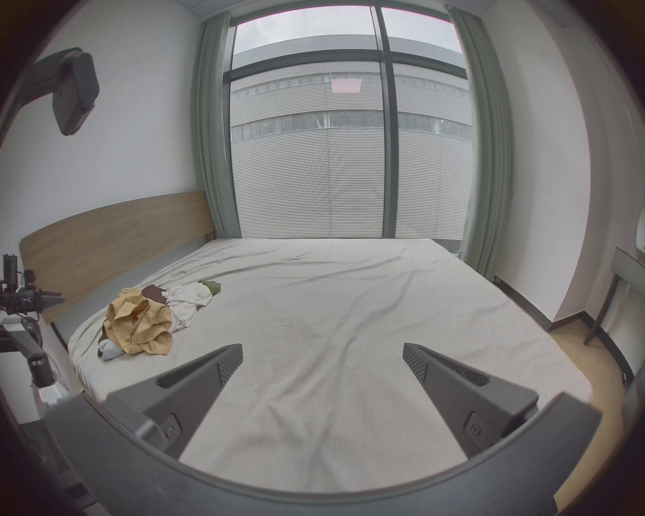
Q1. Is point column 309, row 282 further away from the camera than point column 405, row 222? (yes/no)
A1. No

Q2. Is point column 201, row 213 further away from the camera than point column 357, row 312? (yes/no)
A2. Yes

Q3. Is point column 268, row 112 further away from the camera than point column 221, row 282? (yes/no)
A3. Yes

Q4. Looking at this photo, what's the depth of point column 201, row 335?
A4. 46.0 centimeters

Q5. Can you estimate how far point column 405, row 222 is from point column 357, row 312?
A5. 108.5 centimeters

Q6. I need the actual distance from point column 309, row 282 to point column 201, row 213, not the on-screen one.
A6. 127.0 centimeters

